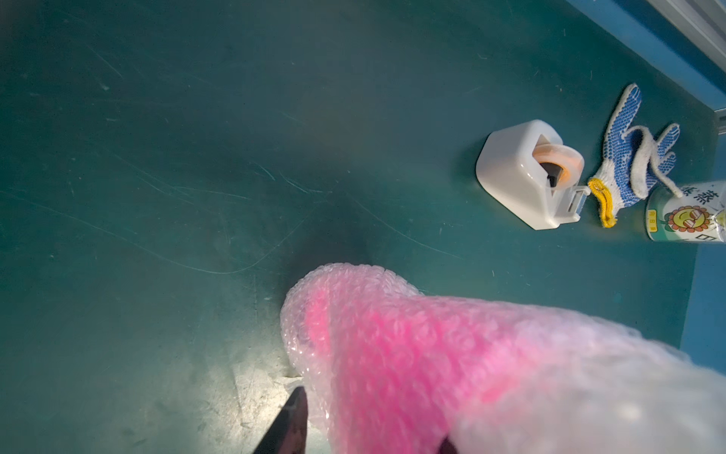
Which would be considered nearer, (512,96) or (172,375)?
(172,375)

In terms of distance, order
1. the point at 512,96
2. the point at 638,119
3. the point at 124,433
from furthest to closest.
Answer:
the point at 638,119 > the point at 512,96 > the point at 124,433

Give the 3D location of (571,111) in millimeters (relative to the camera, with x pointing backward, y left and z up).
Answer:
(-301, -252, 134)

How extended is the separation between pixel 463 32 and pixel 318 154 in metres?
0.181

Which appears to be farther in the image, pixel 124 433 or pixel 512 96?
pixel 512 96

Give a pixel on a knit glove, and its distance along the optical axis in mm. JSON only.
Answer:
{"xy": [628, 157], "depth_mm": 331}

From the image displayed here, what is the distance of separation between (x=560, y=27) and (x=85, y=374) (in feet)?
1.695

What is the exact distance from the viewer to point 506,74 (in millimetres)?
263

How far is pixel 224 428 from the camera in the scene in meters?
0.195

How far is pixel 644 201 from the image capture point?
14.63 inches

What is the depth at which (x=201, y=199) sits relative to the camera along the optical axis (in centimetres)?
17.9

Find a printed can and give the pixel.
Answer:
(684, 216)

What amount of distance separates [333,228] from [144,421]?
0.607ft

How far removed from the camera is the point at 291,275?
0.669 feet

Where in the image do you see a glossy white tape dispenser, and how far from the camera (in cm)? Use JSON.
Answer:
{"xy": [522, 176], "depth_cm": 21.9}

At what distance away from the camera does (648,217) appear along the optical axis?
0.373 meters

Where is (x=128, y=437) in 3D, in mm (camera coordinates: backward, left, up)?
(-175, 161, -133)

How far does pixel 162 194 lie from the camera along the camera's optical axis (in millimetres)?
171

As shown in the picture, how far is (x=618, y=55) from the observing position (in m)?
0.320

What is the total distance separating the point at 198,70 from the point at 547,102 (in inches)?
13.50
